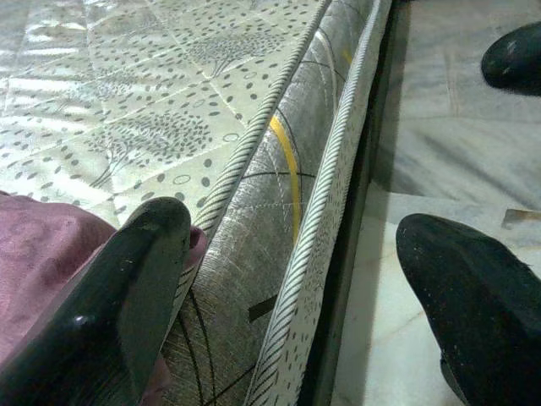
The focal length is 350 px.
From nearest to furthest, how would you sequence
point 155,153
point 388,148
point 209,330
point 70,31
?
1. point 209,330
2. point 155,153
3. point 70,31
4. point 388,148

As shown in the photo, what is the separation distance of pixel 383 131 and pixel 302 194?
718 mm

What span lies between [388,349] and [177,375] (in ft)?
1.58

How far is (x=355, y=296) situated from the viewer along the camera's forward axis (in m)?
0.61

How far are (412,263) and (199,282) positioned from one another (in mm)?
106

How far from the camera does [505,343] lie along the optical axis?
0.06 m

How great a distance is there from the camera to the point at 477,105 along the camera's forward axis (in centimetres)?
89.8

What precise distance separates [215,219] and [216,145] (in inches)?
2.80

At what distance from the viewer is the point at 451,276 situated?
0.07 m

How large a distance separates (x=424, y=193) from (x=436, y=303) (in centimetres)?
73.3

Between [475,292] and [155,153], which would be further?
[155,153]

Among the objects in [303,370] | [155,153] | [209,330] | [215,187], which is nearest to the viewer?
[209,330]

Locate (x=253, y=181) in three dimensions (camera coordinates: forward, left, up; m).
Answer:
(0.213, 0.011, 0.012)

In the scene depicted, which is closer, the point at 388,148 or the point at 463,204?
the point at 463,204

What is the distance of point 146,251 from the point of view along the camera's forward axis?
0.231 ft

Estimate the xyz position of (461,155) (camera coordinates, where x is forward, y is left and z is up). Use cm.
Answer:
(80.3, -44.9, 10.8)

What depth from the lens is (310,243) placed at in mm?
244

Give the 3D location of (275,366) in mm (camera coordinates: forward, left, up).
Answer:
(193, -3, -93)

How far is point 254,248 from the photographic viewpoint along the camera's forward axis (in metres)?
0.20

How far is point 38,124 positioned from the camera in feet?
1.05

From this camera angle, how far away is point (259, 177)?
0.712 ft

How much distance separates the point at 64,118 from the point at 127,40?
0.560ft

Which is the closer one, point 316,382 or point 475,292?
point 475,292
